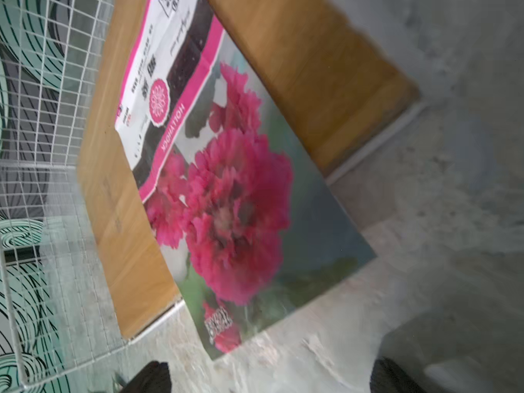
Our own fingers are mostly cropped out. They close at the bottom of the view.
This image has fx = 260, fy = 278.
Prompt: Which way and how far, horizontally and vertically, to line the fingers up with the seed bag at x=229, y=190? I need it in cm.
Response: 1.8 cm left, then 4.7 cm up

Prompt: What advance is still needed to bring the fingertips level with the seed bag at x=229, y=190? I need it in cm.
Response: around 5.5 cm

